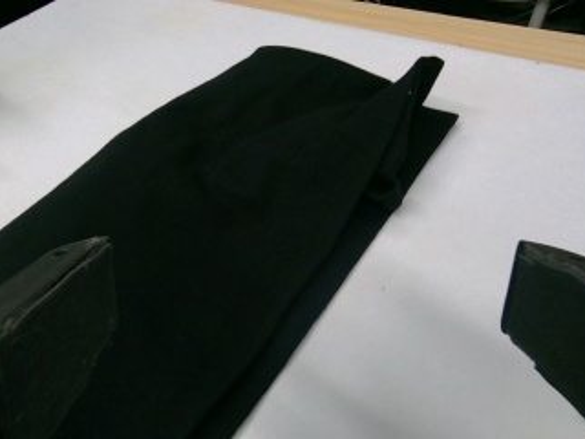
Operator: How far from the camera would you say the spot at pixel (66,266) is?
Robot: Roughly 0.069 metres.
Operator: Work out how far the spot at pixel (66,266) is from the spot at pixel (436,419).
Robot: Best guess: 0.158 metres.
Operator: i need the depth for the spot at pixel (381,169)
Robot: The spot at pixel (381,169) sits about 0.229 metres away.
Operator: What distance is the spot at pixel (465,180) from the camera at?
Robot: The camera is 0.249 metres from the spot at pixel (465,180).
Operator: Figure out whether the spot at pixel (94,216) or the spot at pixel (436,419) is nearer the camera.
Robot: The spot at pixel (436,419) is the nearer one.
Operator: Estimate the distance from the camera to the spot at pixel (66,273).
Robot: Close to 0.067 metres.
Operator: Distance of the spot at pixel (66,273) relative to the spot at pixel (381,169)?
Robot: About 0.189 metres, straight-line.
Operator: Range to the spot at pixel (300,288)?
Robot: Roughly 0.210 metres from the viewpoint.
